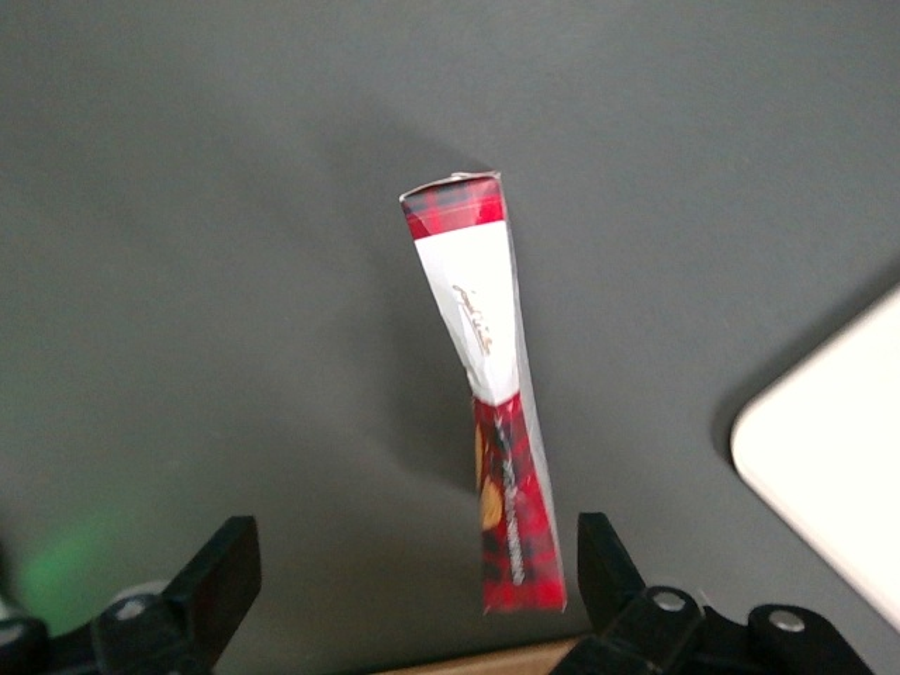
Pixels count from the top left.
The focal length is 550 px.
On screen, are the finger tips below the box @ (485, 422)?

yes

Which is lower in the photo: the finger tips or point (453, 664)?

point (453, 664)

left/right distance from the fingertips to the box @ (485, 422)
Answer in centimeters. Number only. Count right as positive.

+2.6

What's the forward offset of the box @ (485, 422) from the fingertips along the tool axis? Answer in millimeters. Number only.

75

